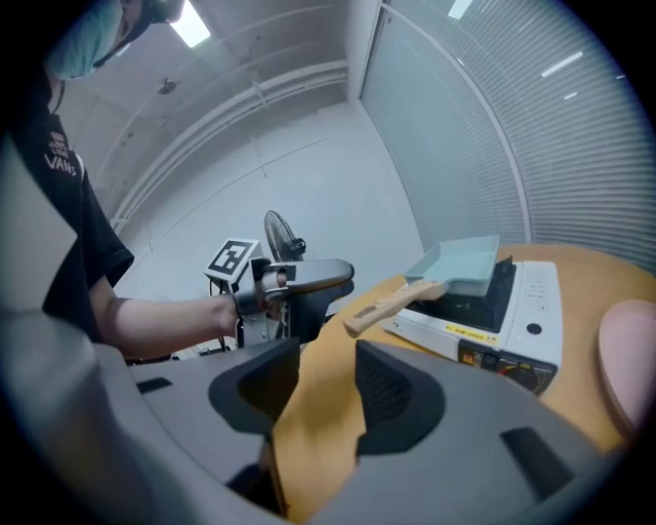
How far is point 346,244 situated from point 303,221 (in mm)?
586

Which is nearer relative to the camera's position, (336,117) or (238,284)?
(238,284)

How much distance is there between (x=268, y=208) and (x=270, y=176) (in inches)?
16.66

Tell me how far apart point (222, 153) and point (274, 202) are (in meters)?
1.180

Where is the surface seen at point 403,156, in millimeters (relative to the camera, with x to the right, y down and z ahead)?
(732, -1036, 1264)

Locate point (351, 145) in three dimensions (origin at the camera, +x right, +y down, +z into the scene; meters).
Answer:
(0.276, -1.448, 1.647)

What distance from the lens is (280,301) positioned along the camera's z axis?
0.540 ft

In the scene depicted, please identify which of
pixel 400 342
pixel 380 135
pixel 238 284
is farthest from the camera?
pixel 380 135

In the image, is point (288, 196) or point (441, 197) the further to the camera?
point (288, 196)

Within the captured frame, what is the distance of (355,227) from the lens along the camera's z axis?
1.787m

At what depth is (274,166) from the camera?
1.755 metres

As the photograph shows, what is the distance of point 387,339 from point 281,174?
206.6cm

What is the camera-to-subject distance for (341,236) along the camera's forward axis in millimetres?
1818

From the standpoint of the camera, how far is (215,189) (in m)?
1.779

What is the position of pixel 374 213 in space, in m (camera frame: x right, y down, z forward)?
(0.538, -0.563, 1.733)

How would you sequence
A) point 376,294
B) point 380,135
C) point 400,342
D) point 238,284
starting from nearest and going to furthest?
point 238,284, point 400,342, point 376,294, point 380,135

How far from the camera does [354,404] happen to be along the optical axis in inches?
8.04

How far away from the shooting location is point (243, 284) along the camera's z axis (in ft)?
0.502

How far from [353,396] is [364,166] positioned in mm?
2030

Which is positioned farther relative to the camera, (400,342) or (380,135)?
(380,135)

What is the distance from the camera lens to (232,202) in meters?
1.805

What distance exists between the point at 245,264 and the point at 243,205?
81.72 inches

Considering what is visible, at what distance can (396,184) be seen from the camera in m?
1.627
